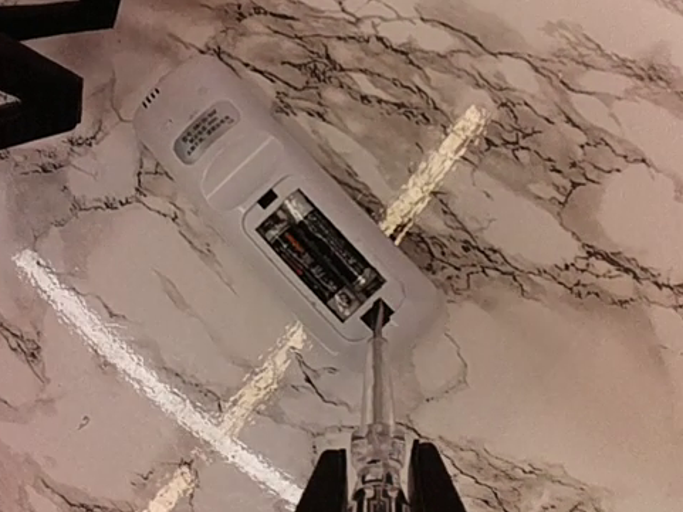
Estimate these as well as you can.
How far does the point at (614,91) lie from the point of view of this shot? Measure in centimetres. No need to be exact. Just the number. 19
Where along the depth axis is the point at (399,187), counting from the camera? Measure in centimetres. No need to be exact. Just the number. 19
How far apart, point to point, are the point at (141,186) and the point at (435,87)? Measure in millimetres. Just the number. 130
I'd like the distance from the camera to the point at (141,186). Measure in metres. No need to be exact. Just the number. 0.19
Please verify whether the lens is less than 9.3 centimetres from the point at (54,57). no
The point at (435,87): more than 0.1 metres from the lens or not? yes
